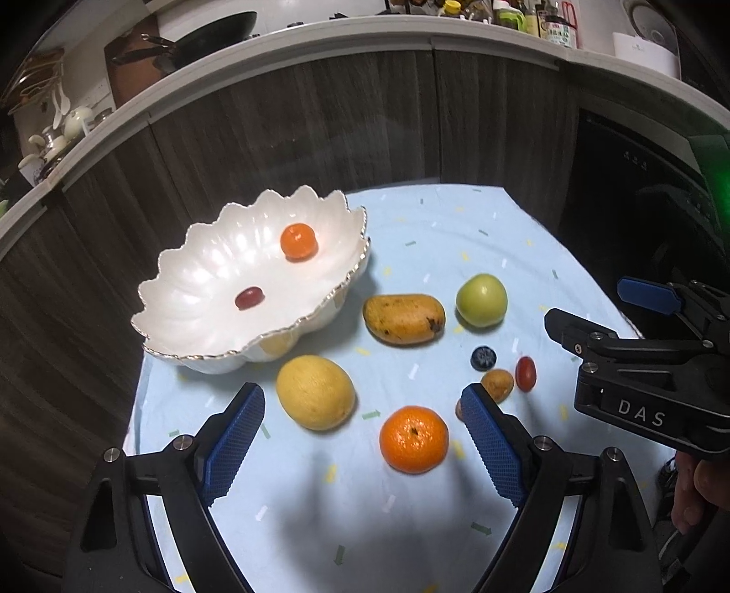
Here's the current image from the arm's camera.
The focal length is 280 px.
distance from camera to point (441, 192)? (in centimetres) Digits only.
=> 41.7
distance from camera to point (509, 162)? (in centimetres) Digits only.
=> 55.9
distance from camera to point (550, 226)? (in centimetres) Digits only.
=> 69.5
